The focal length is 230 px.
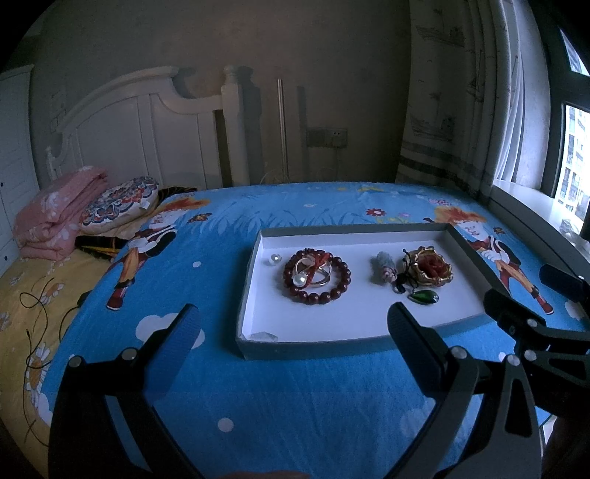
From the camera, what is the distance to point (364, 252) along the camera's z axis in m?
0.30

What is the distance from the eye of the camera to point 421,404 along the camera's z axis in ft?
0.42

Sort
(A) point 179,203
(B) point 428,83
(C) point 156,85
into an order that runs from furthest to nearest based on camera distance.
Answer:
(C) point 156,85 > (B) point 428,83 > (A) point 179,203

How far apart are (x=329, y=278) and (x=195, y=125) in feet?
3.02

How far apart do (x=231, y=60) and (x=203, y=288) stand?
94.9 cm

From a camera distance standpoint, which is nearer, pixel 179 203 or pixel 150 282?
pixel 150 282

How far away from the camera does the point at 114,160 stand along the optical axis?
0.86 metres

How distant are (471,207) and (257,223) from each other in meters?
0.51

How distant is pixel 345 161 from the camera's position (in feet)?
3.10

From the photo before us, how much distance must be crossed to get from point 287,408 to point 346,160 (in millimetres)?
964

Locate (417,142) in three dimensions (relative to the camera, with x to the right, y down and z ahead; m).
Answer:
(0.415, -0.338, 0.636)

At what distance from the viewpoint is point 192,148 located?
88.1 cm

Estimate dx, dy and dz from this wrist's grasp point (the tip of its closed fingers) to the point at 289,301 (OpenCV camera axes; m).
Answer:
(-0.005, 0.027, 0.105)

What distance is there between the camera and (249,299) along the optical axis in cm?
21.0

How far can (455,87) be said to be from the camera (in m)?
0.46

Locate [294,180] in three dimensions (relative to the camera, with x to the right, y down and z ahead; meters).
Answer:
(-0.002, -0.277, 0.993)

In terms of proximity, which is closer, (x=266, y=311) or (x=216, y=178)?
(x=266, y=311)

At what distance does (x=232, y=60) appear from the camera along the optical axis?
704 mm

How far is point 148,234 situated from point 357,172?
2.862 ft

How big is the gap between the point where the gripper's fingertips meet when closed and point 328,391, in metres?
0.09

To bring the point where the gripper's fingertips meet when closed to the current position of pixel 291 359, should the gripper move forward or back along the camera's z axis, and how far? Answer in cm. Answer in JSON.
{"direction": "forward", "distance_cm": 4.5}

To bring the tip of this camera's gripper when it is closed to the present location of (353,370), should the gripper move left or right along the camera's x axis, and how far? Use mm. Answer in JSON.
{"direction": "right", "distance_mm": 50}

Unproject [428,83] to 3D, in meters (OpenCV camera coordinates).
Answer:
(0.441, -0.527, 0.513)

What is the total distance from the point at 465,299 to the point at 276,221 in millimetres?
313

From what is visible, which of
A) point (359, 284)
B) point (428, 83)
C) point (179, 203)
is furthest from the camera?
point (428, 83)

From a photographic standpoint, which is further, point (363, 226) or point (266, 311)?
point (363, 226)

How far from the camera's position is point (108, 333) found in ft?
0.61
